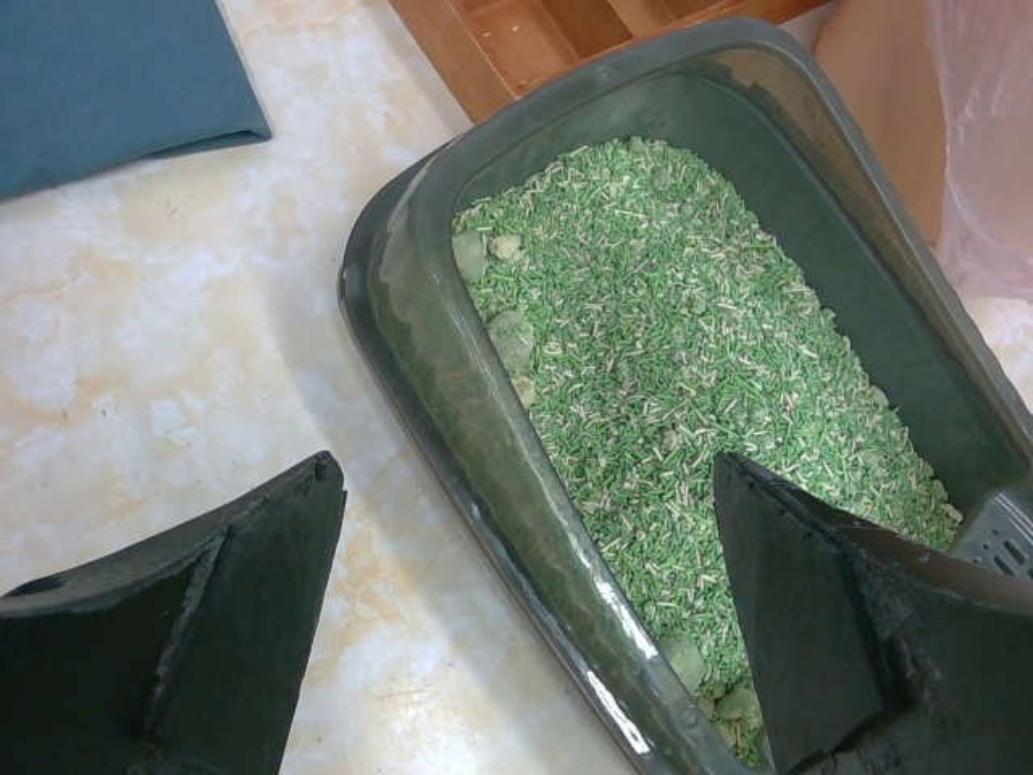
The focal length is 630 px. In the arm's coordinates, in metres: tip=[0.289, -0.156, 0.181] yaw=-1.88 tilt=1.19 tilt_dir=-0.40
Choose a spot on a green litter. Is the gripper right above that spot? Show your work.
Green litter: at (669, 339)
Spot straight below the gripper: (475, 513)
Error right in the picture ≈ 0.101 m
Error up in the picture ≈ 0.093 m
Picture right, in the arm's axes = (cos(yaw), sin(yaw)) = (cos(-1.88), sin(-1.88)) = (-0.304, -0.953)
Picture up, in the arm's axes = (-sin(yaw), cos(yaw)) = (0.953, -0.304)
Move = error right × picture right + error up × picture up = 0.101 × (-0.304, -0.953) + 0.093 × (0.953, -0.304) = (0.058, -0.125) m
Target = tip + move = (0.289, -0.156) + (0.058, -0.125) = (0.347, -0.281) m
Length of the move = √(0.058² + (-0.125)²) = 0.138 m
Lined up (within 0.02 m)? 0.138 ≥ 0.02, so no
